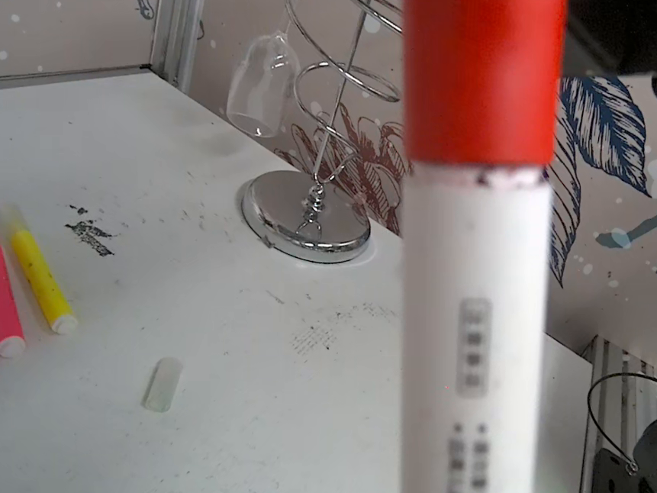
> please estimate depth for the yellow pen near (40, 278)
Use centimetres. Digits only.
44.1
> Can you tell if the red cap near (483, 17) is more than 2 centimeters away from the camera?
Yes.
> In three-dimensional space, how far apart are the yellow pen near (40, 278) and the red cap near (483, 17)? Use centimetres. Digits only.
45.3
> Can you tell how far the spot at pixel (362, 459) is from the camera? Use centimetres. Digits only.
40.5
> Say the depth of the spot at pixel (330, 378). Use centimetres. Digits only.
46.1
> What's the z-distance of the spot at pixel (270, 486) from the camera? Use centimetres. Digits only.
37.1
